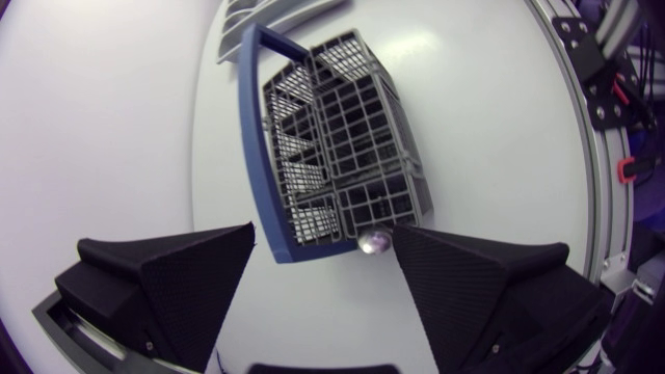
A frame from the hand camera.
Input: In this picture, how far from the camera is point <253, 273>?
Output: about 45.8 cm
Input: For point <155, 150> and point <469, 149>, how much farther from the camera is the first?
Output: about 29.7 cm
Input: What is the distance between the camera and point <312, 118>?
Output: about 24.8 cm
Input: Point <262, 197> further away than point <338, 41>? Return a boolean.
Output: false
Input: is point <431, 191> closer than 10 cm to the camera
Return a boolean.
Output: false
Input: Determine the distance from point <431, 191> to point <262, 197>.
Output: about 22.7 cm
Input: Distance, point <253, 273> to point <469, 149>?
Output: about 46.5 cm
